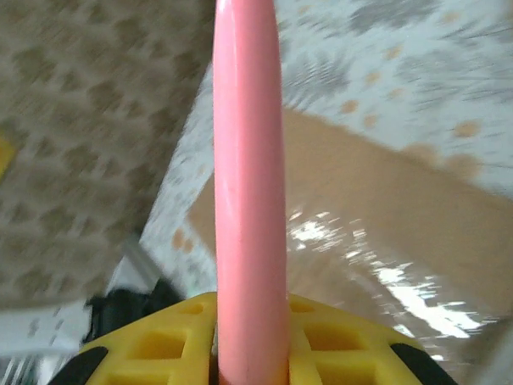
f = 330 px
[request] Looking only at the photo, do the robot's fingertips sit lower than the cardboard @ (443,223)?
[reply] Yes.
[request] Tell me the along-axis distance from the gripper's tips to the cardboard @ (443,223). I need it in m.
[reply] Roughly 0.061 m.
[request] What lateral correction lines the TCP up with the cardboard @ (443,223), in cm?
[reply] 9.3 cm to the right.
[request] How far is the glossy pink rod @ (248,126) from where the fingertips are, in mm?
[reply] Roughly 57 mm.
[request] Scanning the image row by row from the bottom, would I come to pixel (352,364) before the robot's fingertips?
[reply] Yes.
